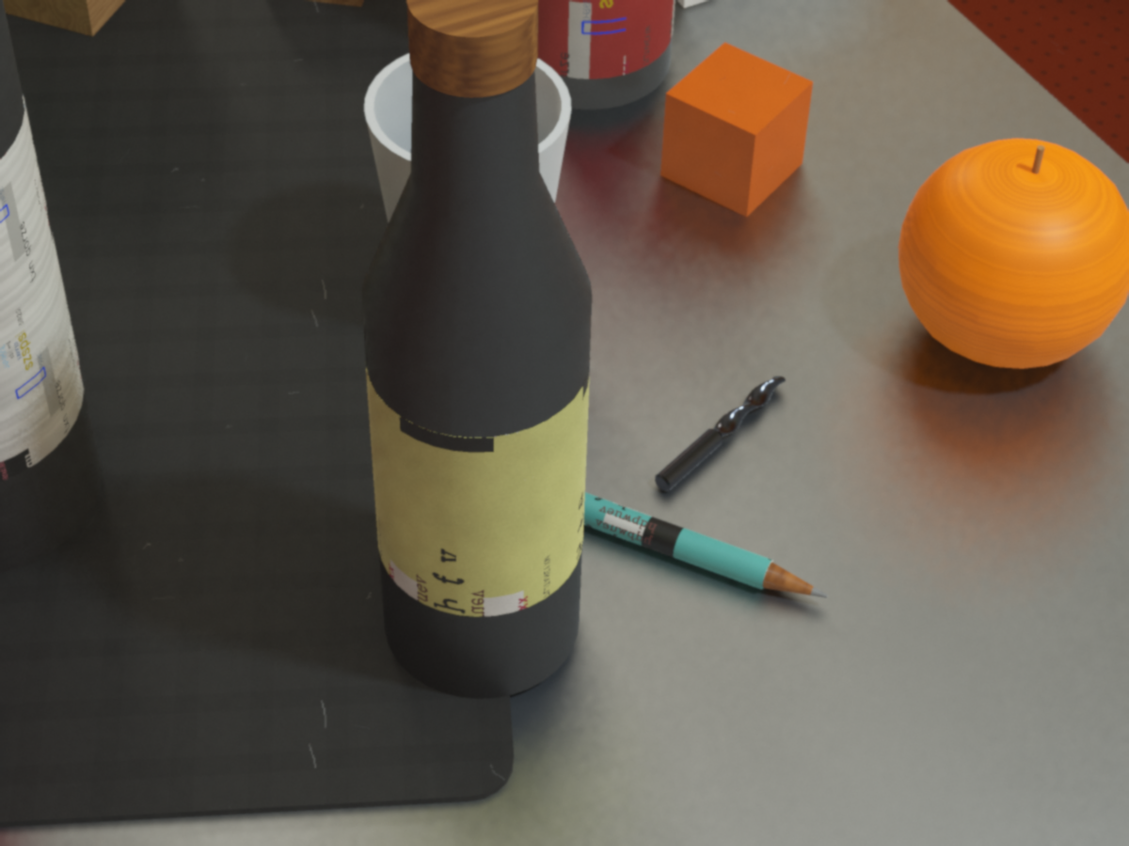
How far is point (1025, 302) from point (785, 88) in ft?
0.460

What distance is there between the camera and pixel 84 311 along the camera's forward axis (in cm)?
74.2

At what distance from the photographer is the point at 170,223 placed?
775mm

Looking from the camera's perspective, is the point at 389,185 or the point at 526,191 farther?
the point at 389,185

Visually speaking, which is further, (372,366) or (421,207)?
(372,366)

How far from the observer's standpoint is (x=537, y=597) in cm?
60.6

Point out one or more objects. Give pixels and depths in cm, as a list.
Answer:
- pen (691,547): 66.7 cm
- cube (735,128): 76.3 cm

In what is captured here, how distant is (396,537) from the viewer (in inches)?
23.40

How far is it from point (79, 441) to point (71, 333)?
0.036 m

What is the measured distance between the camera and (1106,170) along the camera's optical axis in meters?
0.809

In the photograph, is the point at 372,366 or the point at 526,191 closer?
the point at 526,191

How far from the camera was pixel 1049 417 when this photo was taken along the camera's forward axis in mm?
720

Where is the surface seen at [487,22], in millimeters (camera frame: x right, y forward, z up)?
(-17, 478, 90)

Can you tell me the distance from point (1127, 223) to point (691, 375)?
154mm

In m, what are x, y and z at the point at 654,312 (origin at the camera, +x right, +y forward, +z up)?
(0.032, 0.751, 0.039)

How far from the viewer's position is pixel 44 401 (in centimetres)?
63.0

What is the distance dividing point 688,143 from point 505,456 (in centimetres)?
26.0

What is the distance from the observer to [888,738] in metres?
0.629
